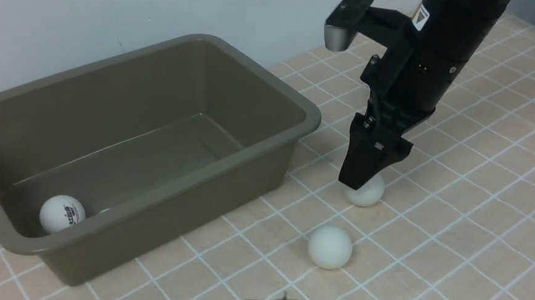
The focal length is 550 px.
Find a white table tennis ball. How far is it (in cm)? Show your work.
Pixel: (328, 241)
Opposite edges: (308, 247), (352, 247)
Span in the image = 352 - 308 = 44 px
Actual span ≈ 4.0 cm
Depth = focal length * actual span / span in the image = 550 * 4.0 / 44 = 50.0 cm
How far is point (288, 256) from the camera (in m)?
0.53
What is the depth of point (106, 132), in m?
0.62
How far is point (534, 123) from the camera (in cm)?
70.5
